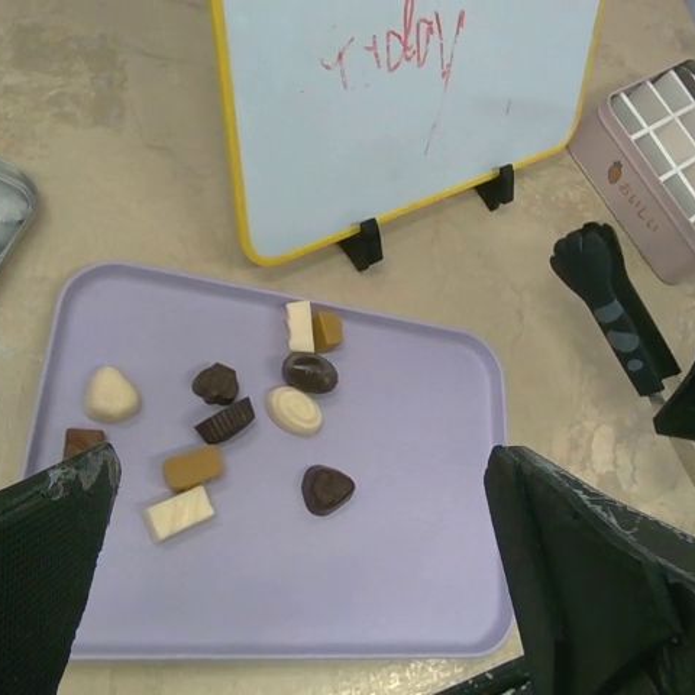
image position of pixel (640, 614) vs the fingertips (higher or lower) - lower
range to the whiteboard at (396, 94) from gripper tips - 0.320 m
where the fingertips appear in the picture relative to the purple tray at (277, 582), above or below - above
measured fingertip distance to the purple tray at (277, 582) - 0.243 m
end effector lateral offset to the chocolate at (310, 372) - left: 0.016 m
